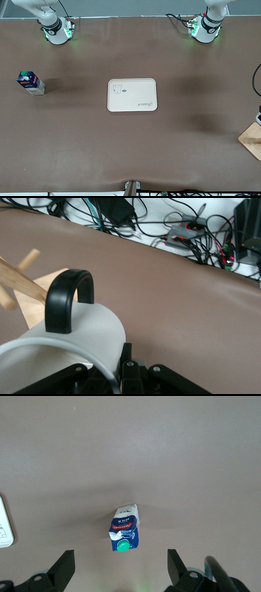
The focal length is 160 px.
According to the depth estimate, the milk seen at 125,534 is 41.0 cm from the camera.
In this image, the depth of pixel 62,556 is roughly 14.1 cm.
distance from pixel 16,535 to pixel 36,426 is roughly 42.8 cm
